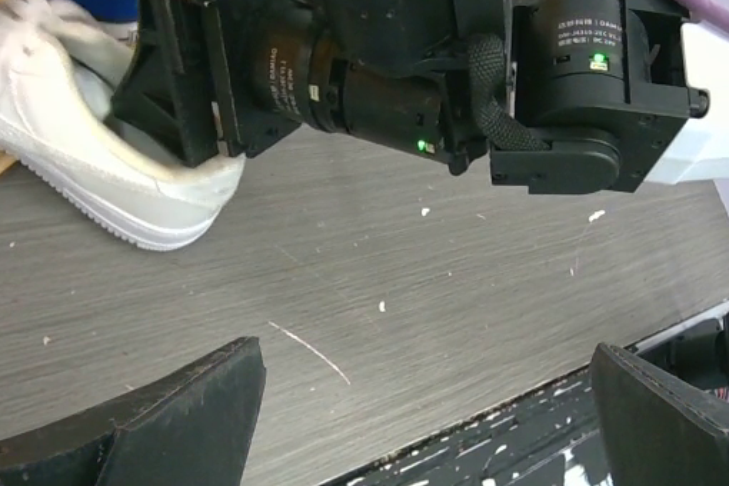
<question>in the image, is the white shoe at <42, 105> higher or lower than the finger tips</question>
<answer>Higher.</answer>
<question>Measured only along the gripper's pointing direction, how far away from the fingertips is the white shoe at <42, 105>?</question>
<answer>About 18.4 cm.</answer>
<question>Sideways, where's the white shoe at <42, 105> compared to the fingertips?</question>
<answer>Left: 21.2 cm.</answer>
